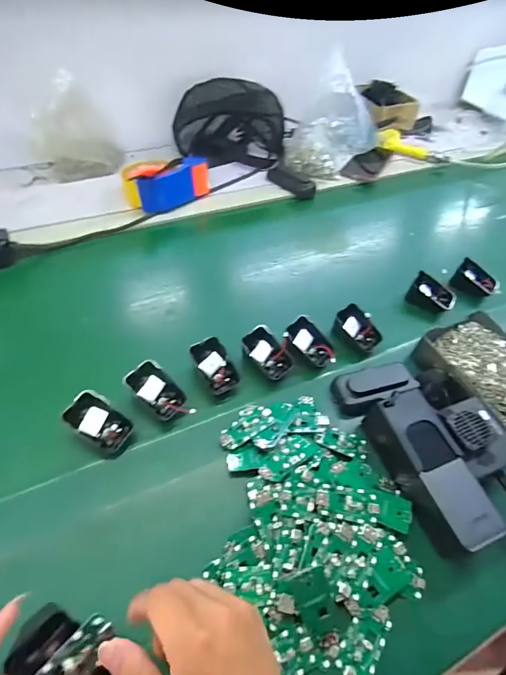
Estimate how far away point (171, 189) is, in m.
0.700
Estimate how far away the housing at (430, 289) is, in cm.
60.8
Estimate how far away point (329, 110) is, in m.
0.703
